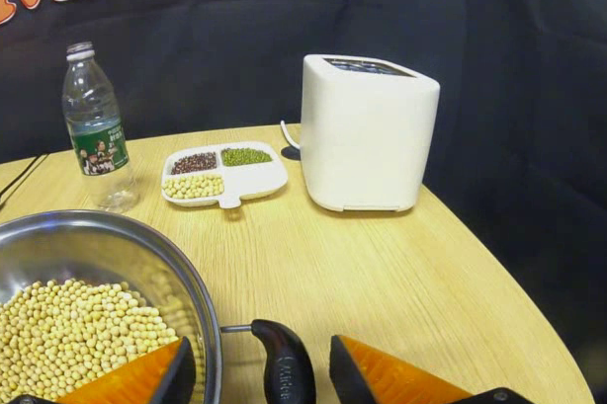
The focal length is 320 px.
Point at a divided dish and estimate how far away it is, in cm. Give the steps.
Position in the image: (222, 174)
Edge pixels: (161, 182), (286, 170)
Size in pixels = √((286 - 161)² + (182 - 170)²) = 126 px
Physical size ≈ 15.6 cm
Depth = focal length · physical size / size in pixels = 320 · 15.6 / 126 = 39.6 cm
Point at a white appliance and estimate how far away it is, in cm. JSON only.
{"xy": [365, 132], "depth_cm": 27.2}
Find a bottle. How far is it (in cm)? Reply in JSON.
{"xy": [98, 127], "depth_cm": 29.4}
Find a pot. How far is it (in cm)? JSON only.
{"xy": [65, 340], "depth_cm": 18.6}
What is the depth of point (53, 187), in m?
0.43
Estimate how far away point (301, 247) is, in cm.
29.3
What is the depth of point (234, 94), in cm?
63.1
